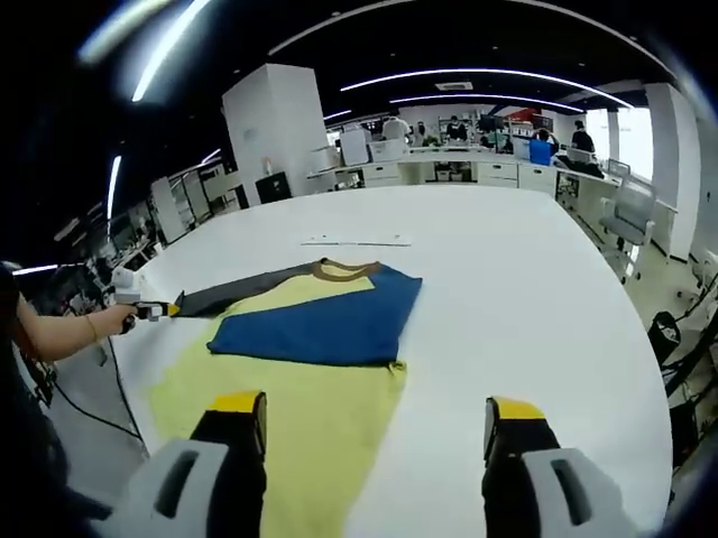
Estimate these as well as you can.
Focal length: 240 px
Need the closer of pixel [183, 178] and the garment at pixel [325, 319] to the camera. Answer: garment at pixel [325, 319]
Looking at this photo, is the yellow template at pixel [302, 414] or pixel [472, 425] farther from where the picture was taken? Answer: yellow template at pixel [302, 414]
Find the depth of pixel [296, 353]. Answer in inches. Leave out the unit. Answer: 11.0
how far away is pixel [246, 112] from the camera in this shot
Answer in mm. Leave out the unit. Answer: 2133
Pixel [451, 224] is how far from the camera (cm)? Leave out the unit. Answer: 54.6
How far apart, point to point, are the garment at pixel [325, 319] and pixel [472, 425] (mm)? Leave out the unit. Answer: 229
